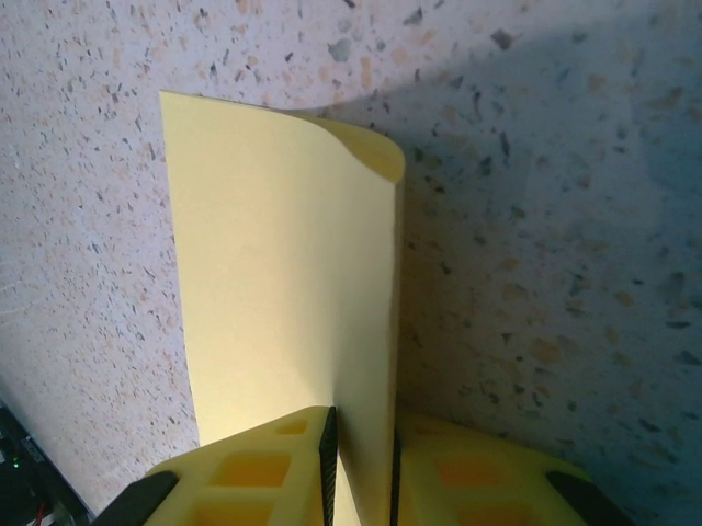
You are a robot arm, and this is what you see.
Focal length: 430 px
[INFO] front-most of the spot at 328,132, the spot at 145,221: the spot at 328,132
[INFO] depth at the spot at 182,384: 154 mm
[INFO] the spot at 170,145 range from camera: 111 mm
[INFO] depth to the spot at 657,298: 55 mm
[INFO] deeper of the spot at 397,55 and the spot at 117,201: the spot at 117,201
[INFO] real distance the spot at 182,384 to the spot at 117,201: 67 mm
